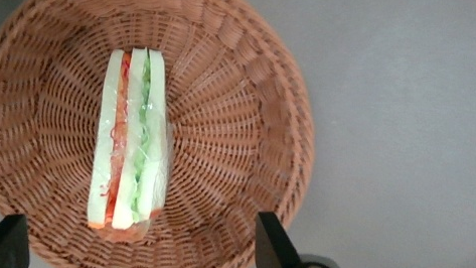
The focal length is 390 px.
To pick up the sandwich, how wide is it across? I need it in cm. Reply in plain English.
5.4 centimeters or so.

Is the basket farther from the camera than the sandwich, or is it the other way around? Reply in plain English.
The basket lies farther out.

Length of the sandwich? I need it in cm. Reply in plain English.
It's 15.2 centimeters long.

